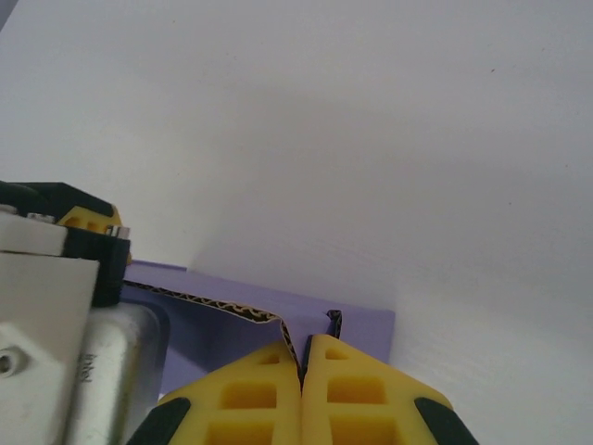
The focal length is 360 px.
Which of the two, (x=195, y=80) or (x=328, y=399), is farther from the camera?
(x=195, y=80)

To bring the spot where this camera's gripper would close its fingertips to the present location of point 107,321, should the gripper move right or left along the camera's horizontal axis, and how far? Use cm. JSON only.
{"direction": "left", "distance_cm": 4.5}

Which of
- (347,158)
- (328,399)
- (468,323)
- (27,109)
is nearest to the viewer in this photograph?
(328,399)

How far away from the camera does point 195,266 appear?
0.262 m

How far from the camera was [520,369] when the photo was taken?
17.4 cm

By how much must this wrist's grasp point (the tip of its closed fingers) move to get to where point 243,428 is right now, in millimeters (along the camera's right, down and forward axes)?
(-10, -2, -35)

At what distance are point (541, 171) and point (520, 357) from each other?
3.88 inches

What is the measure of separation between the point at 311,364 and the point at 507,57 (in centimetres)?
22.9

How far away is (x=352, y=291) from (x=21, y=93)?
0.469m

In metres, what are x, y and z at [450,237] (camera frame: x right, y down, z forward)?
(0.086, 0.009, 0.203)

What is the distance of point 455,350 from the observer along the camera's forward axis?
187mm

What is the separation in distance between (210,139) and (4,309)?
243 millimetres

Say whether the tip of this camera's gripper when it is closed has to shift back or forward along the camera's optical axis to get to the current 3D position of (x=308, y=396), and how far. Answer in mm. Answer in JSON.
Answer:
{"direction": "back", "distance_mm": 30}

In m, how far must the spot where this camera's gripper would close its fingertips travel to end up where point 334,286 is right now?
0.128

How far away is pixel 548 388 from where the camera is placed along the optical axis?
0.550ft

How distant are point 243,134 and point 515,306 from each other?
213 millimetres

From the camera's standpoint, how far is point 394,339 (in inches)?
7.83

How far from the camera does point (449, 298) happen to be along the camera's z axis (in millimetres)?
194

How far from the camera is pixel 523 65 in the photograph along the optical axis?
213 mm

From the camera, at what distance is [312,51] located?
27.7 centimetres

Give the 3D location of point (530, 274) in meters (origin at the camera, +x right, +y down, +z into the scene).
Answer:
(0.118, 0.027, 0.183)

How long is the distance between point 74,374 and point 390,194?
18.7 centimetres

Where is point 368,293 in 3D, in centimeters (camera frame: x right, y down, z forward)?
(4.1, 4.2, 21.1)

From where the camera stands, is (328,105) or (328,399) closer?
(328,399)

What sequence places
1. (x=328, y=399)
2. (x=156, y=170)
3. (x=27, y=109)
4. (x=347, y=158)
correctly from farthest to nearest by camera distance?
(x=27, y=109), (x=156, y=170), (x=347, y=158), (x=328, y=399)

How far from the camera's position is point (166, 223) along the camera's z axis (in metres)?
0.285

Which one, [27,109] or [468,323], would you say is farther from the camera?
[27,109]
